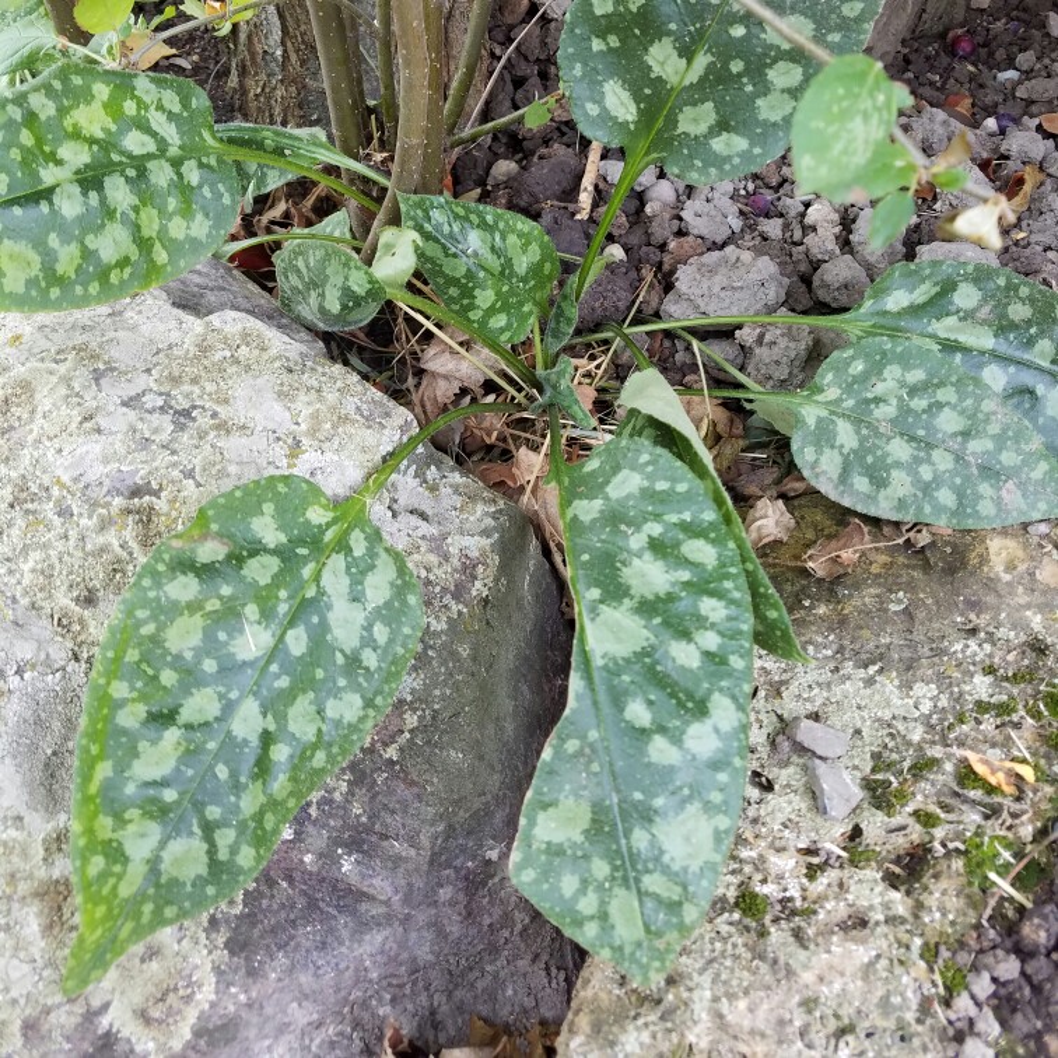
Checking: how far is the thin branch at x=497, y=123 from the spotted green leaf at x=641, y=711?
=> Around 304 mm
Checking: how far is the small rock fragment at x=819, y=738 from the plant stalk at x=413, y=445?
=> Around 179 mm
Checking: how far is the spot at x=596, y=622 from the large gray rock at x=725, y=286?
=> Around 212 mm
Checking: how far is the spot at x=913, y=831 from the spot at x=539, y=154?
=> Around 353 mm
